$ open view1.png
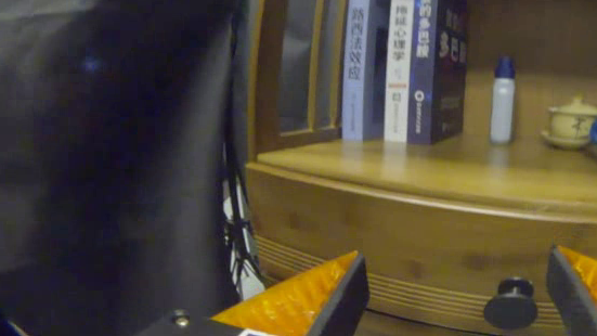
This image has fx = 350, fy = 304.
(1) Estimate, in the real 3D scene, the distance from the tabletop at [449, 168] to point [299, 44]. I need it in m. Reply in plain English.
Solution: Best guess: 0.48 m.
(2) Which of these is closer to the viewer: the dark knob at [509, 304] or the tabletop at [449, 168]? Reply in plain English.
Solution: Should be the dark knob.
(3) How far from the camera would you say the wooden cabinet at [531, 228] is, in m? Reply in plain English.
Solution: About 0.20 m.
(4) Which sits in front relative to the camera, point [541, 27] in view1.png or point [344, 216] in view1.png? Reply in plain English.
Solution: The closer one is point [344, 216] in view1.png.
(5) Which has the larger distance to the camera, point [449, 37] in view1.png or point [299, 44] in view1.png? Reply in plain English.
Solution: The more distant is point [299, 44] in view1.png.
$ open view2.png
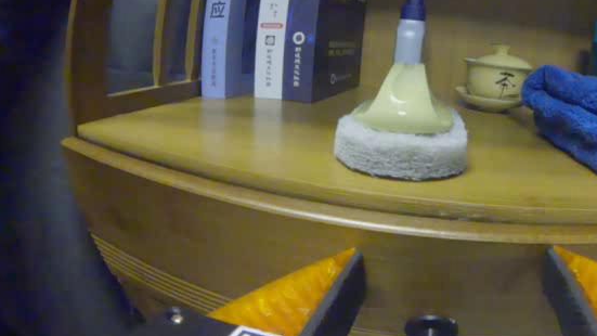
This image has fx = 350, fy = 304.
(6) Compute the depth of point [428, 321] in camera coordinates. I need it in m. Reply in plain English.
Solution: Roughly 0.15 m.
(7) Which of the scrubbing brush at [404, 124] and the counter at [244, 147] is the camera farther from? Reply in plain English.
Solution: That would be the counter.
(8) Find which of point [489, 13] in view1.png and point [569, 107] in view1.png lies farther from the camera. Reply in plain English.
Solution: Probably point [489, 13] in view1.png.
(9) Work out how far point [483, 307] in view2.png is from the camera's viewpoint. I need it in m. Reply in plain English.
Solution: Around 0.14 m.
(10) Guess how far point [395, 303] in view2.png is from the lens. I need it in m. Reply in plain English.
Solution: Looks like 0.16 m.
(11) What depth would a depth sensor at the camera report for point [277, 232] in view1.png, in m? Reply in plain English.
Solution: Maybe 0.35 m.
